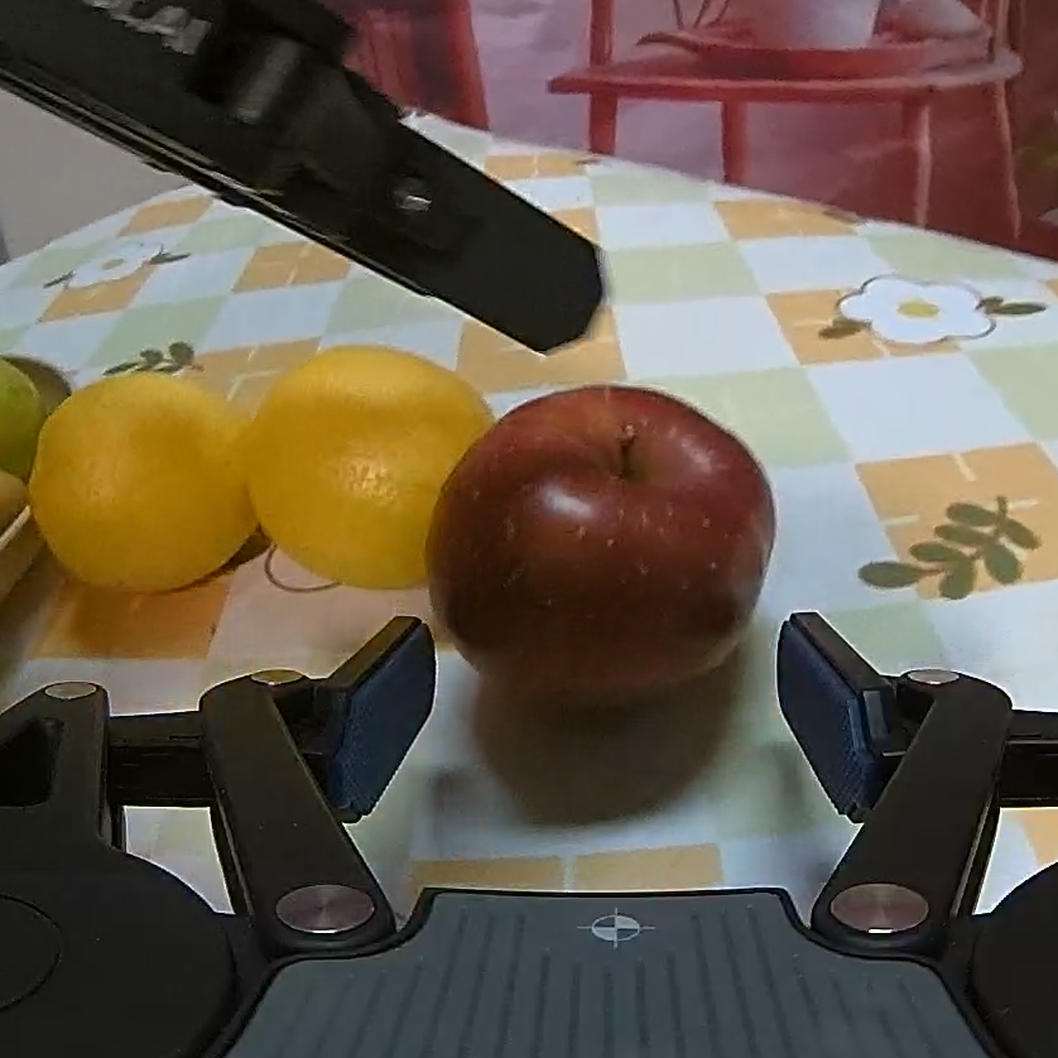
- The large red-brown apple at pixel column 601, row 534 — how wide is it in reality?
- 0.055 m.
